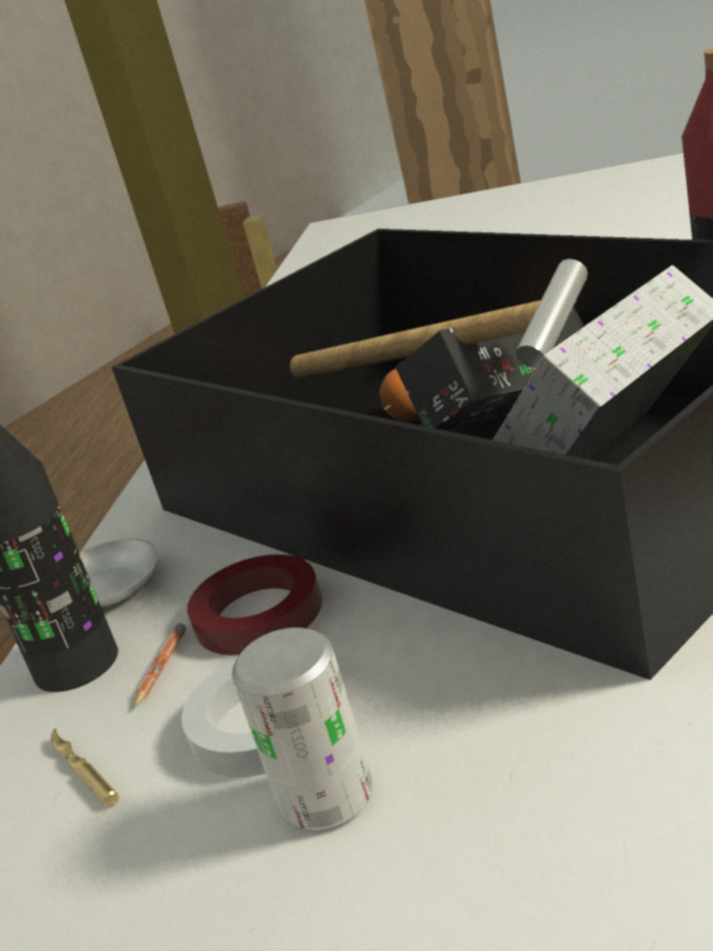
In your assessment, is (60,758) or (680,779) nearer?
(680,779)

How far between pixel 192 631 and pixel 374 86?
5377 mm

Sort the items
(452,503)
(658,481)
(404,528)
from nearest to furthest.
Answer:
(658,481) → (452,503) → (404,528)

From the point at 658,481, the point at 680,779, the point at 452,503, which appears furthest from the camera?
the point at 452,503

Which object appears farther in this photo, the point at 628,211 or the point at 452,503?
the point at 628,211

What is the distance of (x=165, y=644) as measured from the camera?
3.157ft

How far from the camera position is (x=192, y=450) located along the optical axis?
1.101 m

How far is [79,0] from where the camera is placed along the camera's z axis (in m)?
2.151

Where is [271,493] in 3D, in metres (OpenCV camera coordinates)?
(-0.078, 0.017, 1.034)

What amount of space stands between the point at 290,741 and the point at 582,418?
1.257 feet

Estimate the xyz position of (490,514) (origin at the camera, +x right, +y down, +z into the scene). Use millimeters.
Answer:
(99, 28, 827)

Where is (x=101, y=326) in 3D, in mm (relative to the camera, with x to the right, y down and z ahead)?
(-1029, -601, 4541)

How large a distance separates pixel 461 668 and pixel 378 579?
0.488 feet

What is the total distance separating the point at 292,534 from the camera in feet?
3.423

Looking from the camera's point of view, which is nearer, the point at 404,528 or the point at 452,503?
the point at 452,503

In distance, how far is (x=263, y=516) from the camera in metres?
1.066

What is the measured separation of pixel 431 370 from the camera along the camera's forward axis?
3.430ft

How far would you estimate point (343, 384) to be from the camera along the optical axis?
1.356 metres

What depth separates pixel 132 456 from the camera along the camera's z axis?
367.4cm

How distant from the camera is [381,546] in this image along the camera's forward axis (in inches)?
37.39

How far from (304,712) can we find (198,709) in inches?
7.07

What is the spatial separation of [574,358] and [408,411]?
0.321 metres

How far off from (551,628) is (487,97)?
2671 mm
